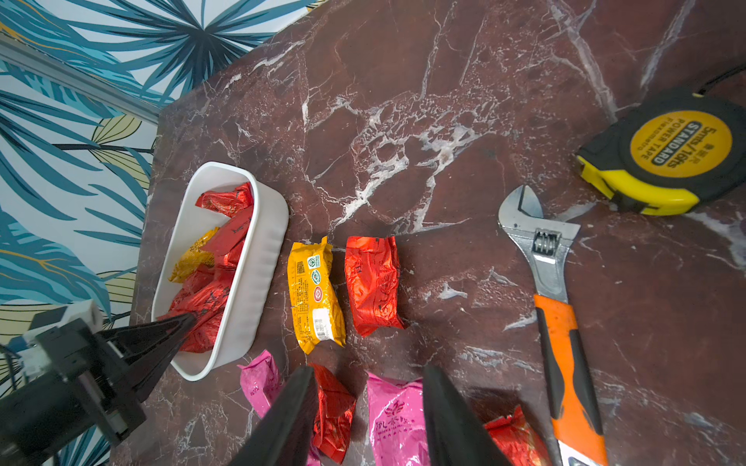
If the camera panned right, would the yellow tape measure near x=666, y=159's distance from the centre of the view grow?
no
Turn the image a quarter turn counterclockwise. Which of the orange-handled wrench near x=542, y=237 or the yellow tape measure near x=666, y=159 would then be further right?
the orange-handled wrench
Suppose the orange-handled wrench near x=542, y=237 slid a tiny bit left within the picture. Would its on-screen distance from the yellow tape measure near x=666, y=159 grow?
yes
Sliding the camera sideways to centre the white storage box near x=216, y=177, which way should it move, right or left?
left
